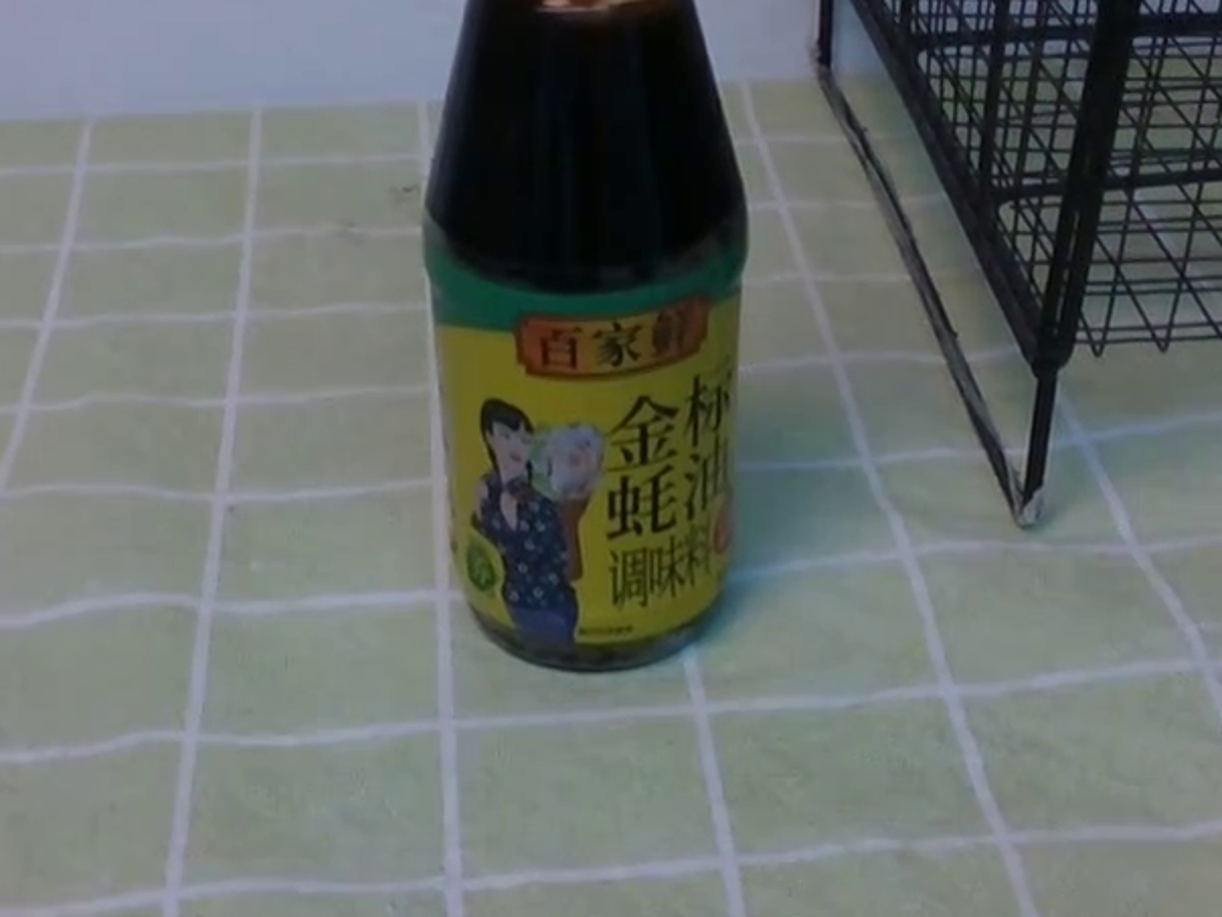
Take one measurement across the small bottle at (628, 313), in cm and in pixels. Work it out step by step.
Physical size ≈ 5.3 cm
Edges: (433, 313), (737, 313)
Apparent size = 737 - 433 = 304 px
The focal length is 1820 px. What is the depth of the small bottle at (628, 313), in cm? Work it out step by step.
Distance = focal length * physical size / apparent size = 1820 * 5.3 / 304 = 31.7 cm
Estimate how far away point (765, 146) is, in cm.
53.6
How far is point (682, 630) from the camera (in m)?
0.370
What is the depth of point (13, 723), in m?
0.357
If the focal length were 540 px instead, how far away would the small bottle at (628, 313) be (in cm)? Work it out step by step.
Distance = focal length * physical size / apparent size = 540 * 5.3 / 304 = 9.4 cm
